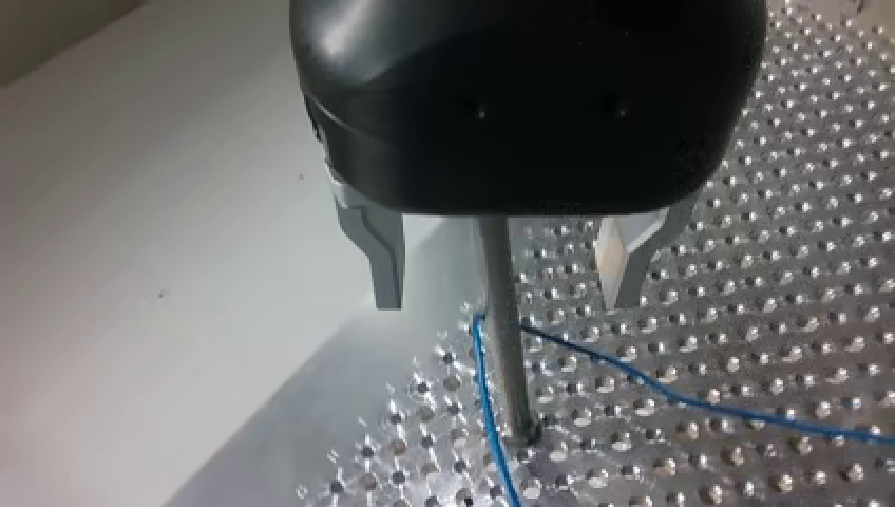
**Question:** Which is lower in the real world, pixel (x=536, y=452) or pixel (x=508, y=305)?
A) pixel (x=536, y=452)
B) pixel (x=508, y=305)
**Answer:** A

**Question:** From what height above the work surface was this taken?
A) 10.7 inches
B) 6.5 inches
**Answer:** A

